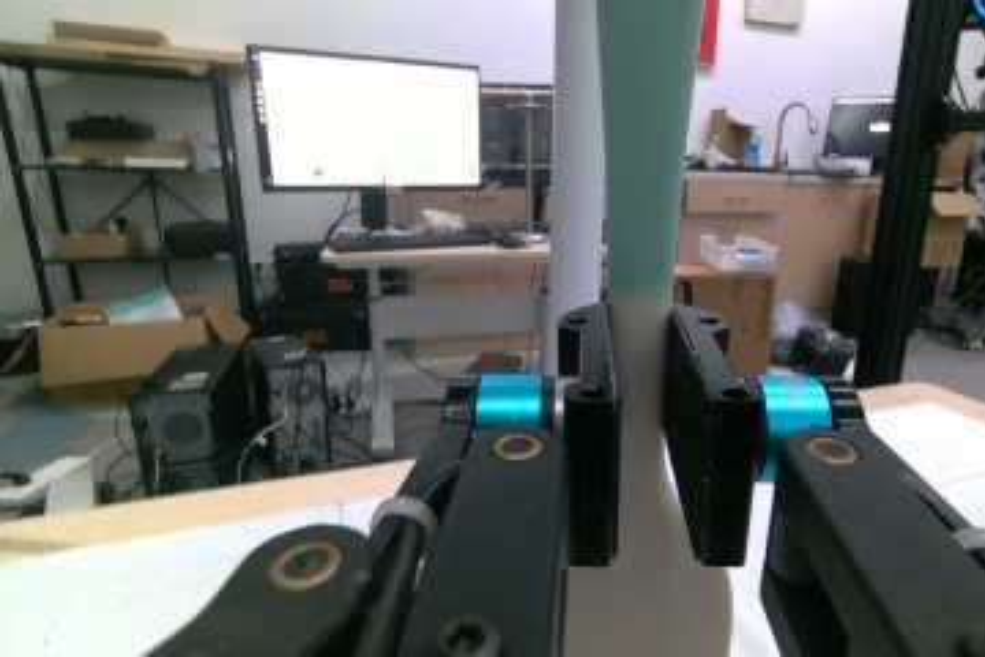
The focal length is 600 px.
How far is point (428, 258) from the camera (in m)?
1.555
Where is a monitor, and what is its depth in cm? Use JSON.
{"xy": [365, 119], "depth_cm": 164.9}
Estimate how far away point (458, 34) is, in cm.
281.8
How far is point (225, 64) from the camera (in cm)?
252.6
